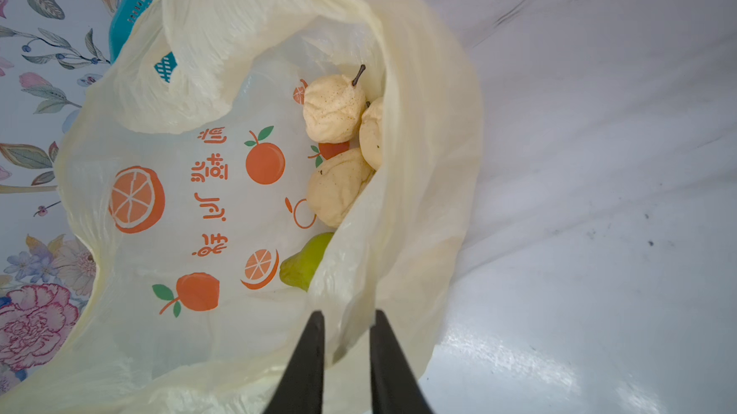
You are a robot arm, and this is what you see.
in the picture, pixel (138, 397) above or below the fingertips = below
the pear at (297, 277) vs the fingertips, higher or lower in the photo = higher
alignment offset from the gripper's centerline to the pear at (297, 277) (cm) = left: 5; down: 13
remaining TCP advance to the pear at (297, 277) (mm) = 148
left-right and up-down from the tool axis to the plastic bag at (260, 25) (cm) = left: 4; up: 8
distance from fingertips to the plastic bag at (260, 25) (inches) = 5
